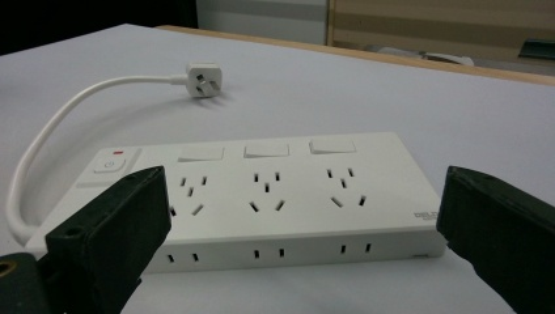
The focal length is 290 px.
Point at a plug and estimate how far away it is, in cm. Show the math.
Pixel: (203, 84)
Edge pixels: (204, 63), (204, 96)
Apparent span = 96 − 63 = 33 px
Real span ≈ 3.4 cm
Distance from the camera = focal length × real span ÷ apparent span = 290 × 3.4 ÷ 33 = 29.9 cm
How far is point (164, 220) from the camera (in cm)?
8.8
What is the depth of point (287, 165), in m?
0.177
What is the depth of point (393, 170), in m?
0.169
